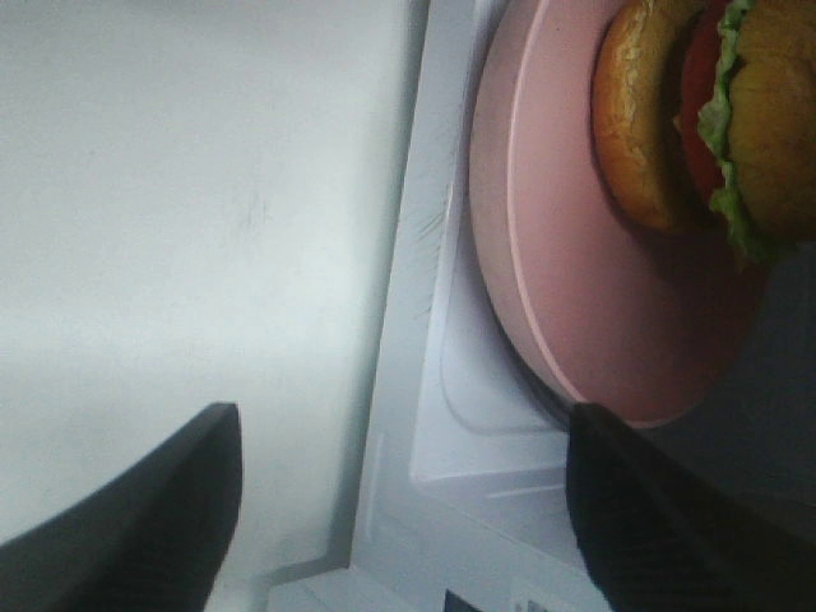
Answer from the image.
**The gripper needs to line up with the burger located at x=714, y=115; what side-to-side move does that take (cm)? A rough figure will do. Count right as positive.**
11

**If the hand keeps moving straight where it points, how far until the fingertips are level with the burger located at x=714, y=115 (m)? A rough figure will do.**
0.13

